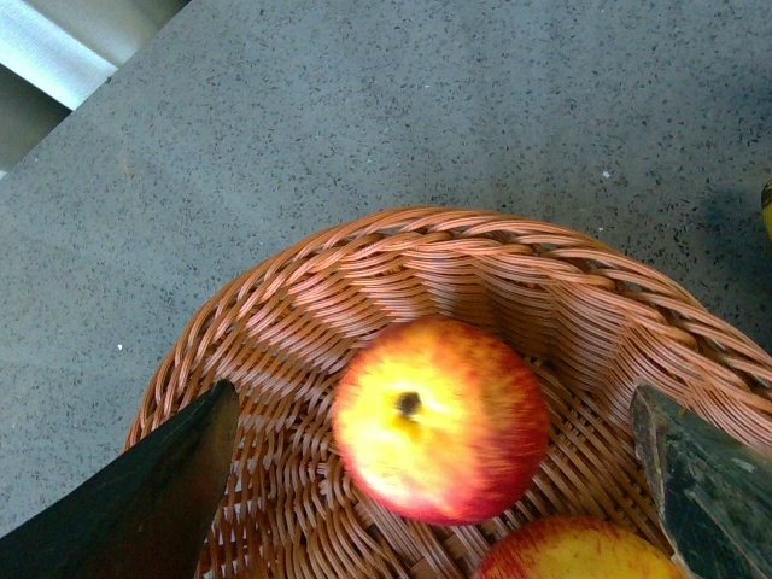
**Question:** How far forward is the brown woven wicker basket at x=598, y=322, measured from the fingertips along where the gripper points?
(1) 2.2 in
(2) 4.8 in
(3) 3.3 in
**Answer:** 1

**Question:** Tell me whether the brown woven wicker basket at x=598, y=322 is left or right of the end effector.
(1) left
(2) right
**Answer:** 2

